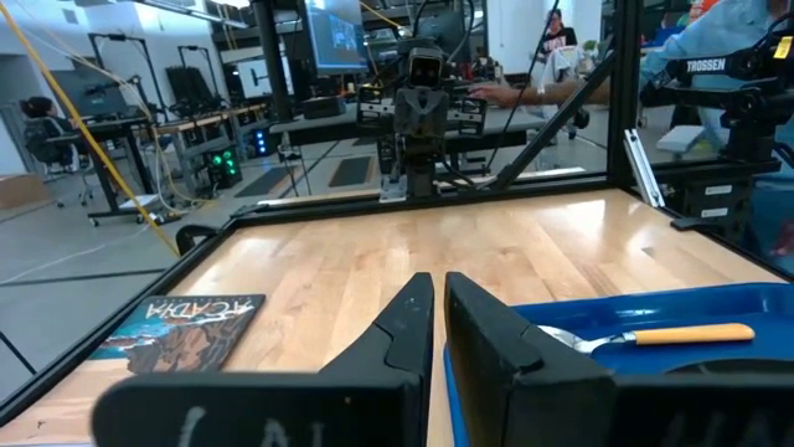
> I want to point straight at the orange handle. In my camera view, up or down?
down
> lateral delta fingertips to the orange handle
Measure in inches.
10.2 inches to the right
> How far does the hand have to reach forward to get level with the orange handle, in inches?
~7.6 inches
